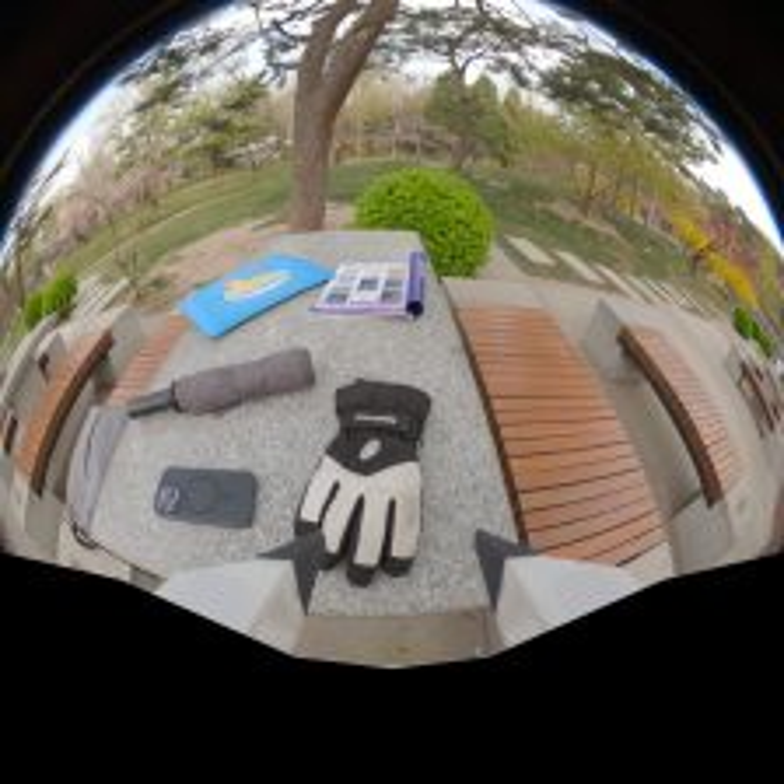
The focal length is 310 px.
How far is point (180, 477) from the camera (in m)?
0.305
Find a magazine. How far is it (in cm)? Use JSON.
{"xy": [397, 288], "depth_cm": 65.2}
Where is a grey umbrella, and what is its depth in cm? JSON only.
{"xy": [215, 390], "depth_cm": 37.3}
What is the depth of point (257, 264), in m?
0.720
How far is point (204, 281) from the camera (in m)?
2.219
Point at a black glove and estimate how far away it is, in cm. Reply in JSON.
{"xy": [369, 509], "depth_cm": 27.0}
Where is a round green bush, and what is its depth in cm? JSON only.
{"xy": [453, 225], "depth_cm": 170.2}
